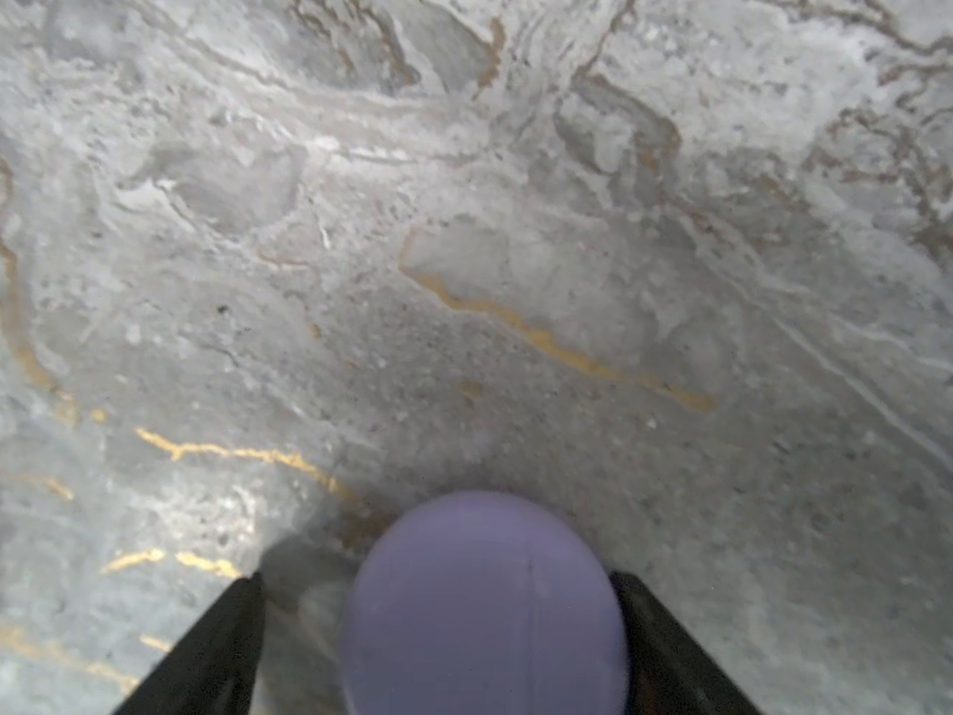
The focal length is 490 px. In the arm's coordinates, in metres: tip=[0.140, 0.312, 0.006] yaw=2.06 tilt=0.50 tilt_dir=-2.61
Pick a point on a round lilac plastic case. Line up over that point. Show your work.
Round lilac plastic case: at (483, 629)
Spot straight below the gripper: (428, 605)
Error right in the image ≈ 0.009 m
Error up in the image ≈ 0.006 m (measured in the arm's xy plane; from this camera angle, the point appears below the landing spot)
Image right, in the arm's axes = (cos(yaw), sin(yaw)) = (cos(2.06), sin(2.06)) = (-0.470, 0.883)
Image up, in the arm's axes = (-sin(yaw), cos(yaw)) = (-0.883, -0.470)
Move = error right × image right + error up × image up = 0.009 × (-0.470, 0.883) + 0.006 × (-0.883, -0.470) = (-0.010, 0.005) m
Target = tip + move = (0.140, 0.312) + (-0.010, 0.005) = (0.130, 0.317) m
Length of the move = √((-0.010)² + 0.005²) = 0.011 m
Lined up already (within 0.02 m)? 0.011 < 0.02, so yes
